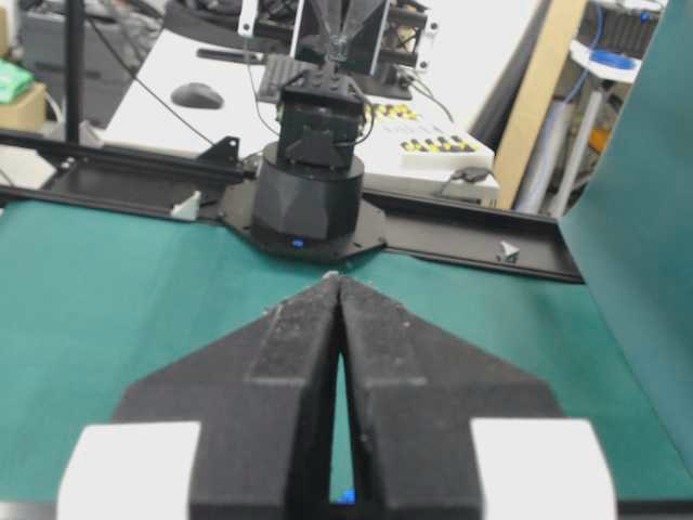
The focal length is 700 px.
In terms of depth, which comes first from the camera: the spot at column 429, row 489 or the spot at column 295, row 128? the spot at column 429, row 489
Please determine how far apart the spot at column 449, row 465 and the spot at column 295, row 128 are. 66.5 centimetres
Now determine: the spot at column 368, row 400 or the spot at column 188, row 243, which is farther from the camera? the spot at column 188, row 243
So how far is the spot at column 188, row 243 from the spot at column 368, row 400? 70.1 centimetres
